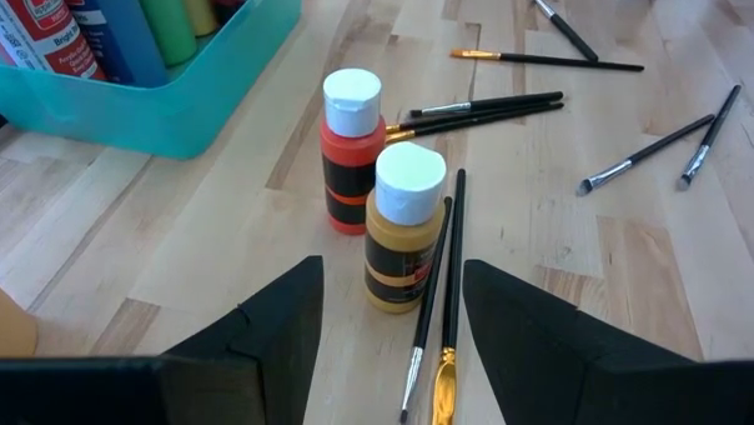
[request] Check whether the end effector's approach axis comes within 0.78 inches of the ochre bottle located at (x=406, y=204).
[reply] yes
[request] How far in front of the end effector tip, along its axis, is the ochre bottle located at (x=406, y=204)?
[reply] 5.2 centimeters
